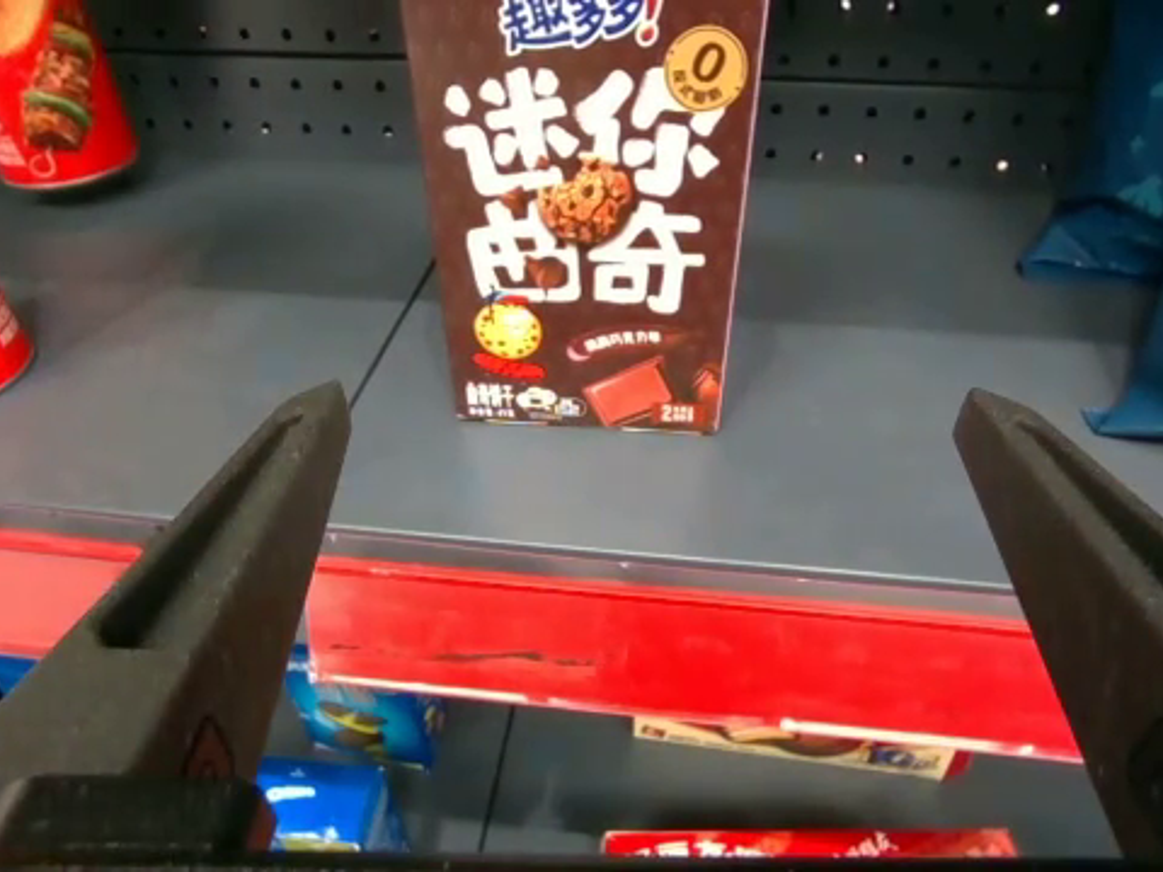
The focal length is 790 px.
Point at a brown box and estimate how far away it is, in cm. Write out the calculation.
Position in the image: (585, 219)
Edge pixels: (434, 216), (742, 216)
Span in the image = 742 - 434 = 308 px
True span: about 9.4 cm
Distance = focal length * true span / span in the image = 790 * 9.4 / 308 = 24.1 cm
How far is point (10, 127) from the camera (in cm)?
39.0
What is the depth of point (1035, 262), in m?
0.377
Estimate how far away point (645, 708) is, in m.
0.246
